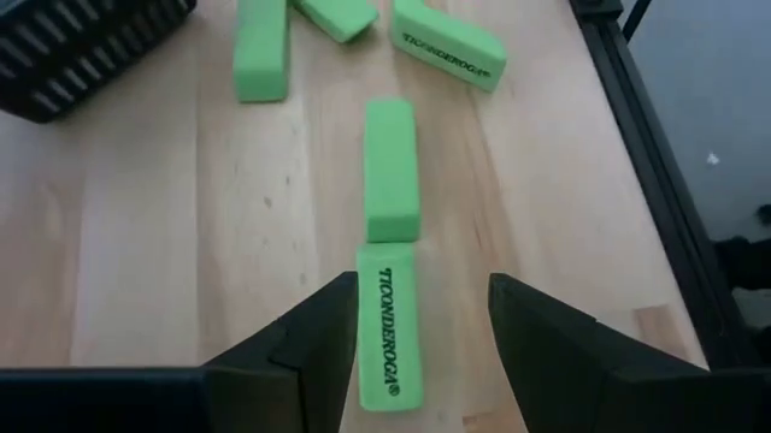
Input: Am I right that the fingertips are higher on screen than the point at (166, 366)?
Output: Yes.
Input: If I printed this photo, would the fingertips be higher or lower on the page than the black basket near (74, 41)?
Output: Lower.
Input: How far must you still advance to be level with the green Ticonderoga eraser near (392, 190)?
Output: 4.9 cm.
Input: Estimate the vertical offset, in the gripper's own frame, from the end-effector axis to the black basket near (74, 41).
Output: Up: 6.9 cm.
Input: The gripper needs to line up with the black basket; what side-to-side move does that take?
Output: Left: 12.4 cm.
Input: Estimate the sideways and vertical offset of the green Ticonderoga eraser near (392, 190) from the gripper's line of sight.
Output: Left: 0.9 cm / up: 1.5 cm.
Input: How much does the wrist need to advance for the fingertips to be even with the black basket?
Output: 5.6 cm.
